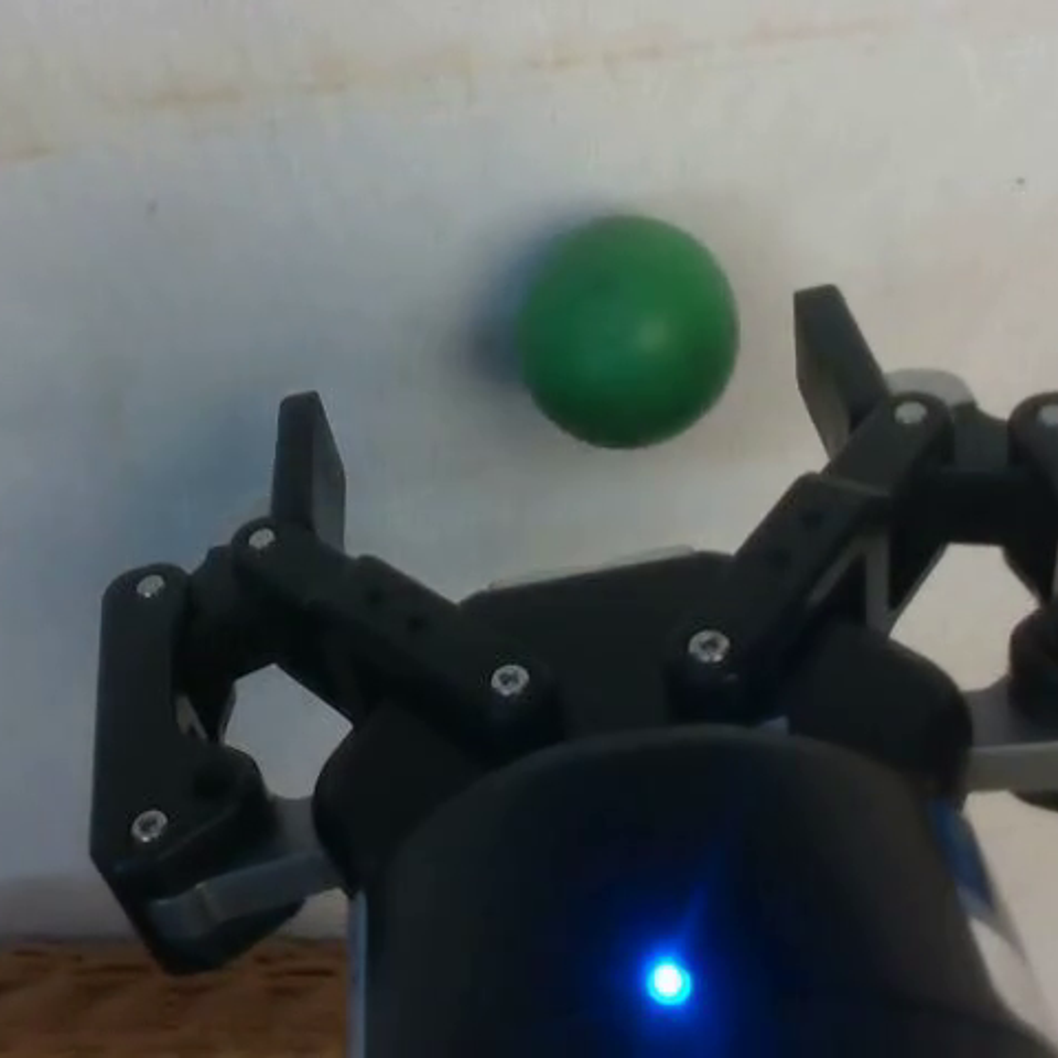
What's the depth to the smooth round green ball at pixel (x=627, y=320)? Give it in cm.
The distance from the camera to the smooth round green ball at pixel (x=627, y=320) is 23.5 cm.
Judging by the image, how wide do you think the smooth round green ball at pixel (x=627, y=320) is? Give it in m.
The smooth round green ball at pixel (x=627, y=320) has a width of 0.039 m.
